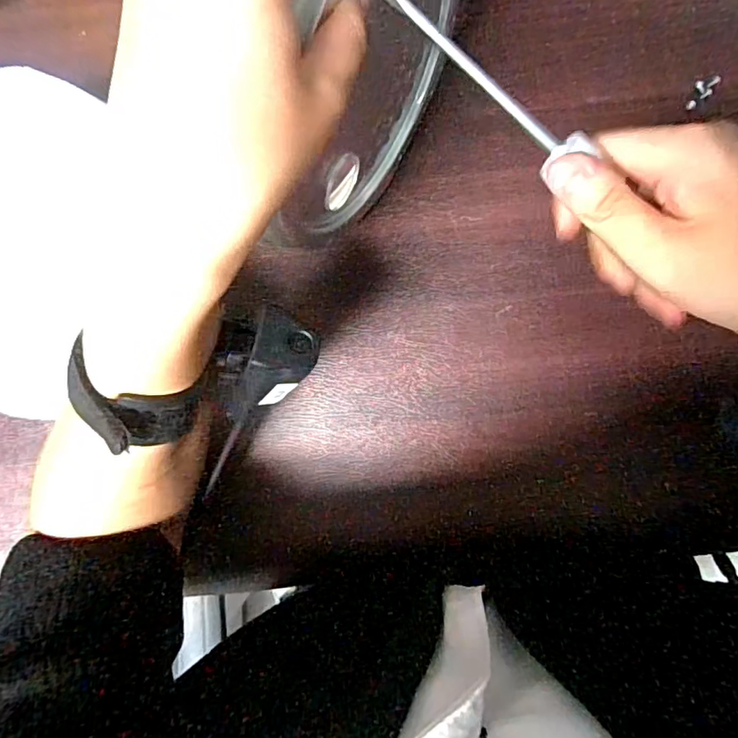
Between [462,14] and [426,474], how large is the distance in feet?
1.070

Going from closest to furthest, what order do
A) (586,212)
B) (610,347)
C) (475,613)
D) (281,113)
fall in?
1. (281,113)
2. (586,212)
3. (475,613)
4. (610,347)

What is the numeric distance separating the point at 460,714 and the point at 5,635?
0.631 ft

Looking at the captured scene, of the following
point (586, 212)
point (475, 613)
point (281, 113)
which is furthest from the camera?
point (475, 613)

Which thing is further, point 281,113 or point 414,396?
point 414,396

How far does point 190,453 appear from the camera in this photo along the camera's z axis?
0.958ft

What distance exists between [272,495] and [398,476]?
3.52 inches

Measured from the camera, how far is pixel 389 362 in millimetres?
375

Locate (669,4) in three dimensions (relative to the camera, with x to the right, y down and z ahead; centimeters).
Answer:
(21.9, -26.5, 35.9)

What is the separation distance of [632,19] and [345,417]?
13.99 inches

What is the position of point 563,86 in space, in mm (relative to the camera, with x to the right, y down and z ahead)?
(141, -205, 366)

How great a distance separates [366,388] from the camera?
37.5 cm

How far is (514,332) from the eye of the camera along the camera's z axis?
0.368 meters

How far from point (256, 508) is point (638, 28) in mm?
439

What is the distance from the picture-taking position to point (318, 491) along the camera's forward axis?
1.251 feet

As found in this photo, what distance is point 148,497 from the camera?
0.916 ft

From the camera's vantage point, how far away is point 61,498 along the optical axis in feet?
0.912

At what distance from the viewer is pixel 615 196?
18.8 cm

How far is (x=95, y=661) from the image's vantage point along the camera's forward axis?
264 mm

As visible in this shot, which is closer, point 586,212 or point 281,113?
point 281,113

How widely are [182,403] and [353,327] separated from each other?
0.164 metres

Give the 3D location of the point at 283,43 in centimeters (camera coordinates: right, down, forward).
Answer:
(-2.6, -9.9, 15.7)
